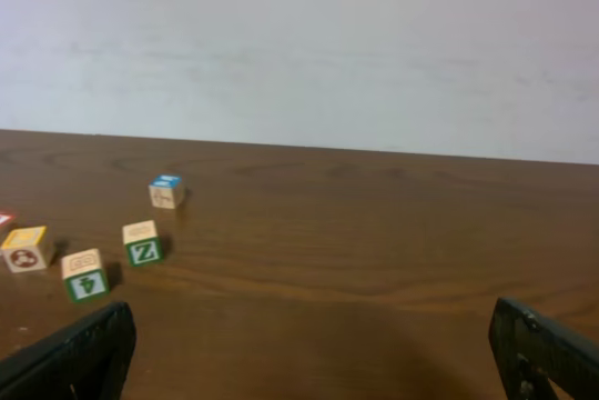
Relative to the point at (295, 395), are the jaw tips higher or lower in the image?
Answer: The jaw tips are higher in the image.
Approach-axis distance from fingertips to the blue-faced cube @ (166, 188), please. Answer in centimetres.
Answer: Approx. 31.7cm.
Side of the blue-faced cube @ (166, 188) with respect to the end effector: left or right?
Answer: Looks like left.
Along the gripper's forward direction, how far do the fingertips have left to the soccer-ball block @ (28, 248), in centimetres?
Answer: Approximately 20.4cm.
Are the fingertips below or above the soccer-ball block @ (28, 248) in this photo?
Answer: The fingertips appear below the soccer-ball block @ (28, 248) in the photo.
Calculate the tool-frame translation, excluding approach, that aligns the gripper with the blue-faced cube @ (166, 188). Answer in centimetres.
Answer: Move 16.5cm to the left and 9.4cm down.
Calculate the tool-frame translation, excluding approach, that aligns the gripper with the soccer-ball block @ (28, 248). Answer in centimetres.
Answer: You'd move 25.5cm to the left and 10.6cm down.
